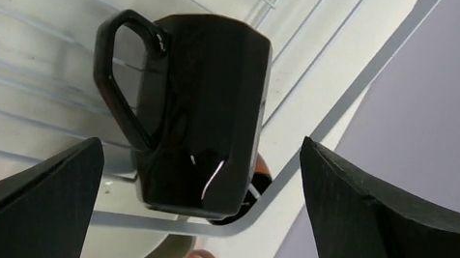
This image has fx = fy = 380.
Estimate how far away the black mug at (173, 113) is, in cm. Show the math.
Physical span ≈ 11.1 cm
Edge pixels: (160, 209), (188, 14)
Apparent span = √((188 − 160)² + (209 − 14)²) = 197 px
Depth = focal length × physical span ÷ apparent span = 380 × 11.1 ÷ 197 = 21.4 cm
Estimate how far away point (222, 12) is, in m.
0.301
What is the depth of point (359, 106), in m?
0.472
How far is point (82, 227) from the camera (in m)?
0.127
